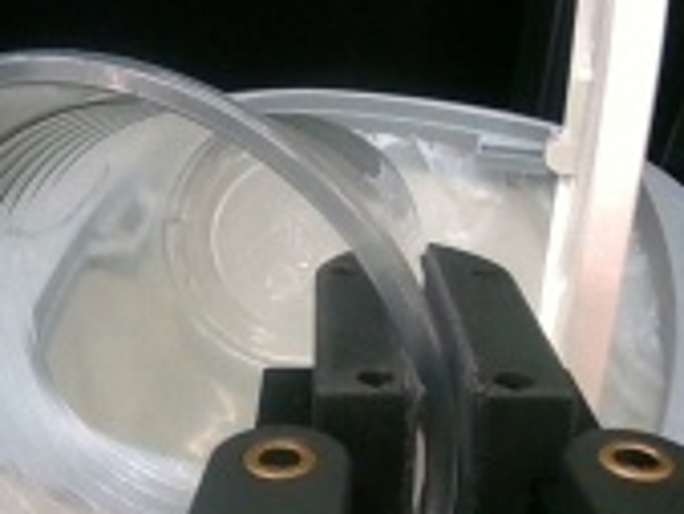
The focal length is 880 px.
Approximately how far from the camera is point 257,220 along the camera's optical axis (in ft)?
0.584

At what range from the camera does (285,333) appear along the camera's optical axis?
0.173 m

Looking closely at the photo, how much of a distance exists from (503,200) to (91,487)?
0.185m

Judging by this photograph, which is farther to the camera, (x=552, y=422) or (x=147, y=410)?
(x=147, y=410)

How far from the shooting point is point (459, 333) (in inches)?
3.51

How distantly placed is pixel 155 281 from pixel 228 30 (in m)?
1.321

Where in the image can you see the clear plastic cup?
(70, 346)

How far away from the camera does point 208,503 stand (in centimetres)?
6.6

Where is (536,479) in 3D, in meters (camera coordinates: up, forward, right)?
(-0.020, 0.079, 0.017)

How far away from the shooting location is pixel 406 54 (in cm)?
164.5

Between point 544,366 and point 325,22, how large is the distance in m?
1.493

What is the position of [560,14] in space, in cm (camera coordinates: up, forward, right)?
(41.2, 151.4, 37.0)

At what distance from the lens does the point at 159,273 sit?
0.576ft

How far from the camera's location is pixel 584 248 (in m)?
0.118

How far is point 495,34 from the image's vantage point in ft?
5.655
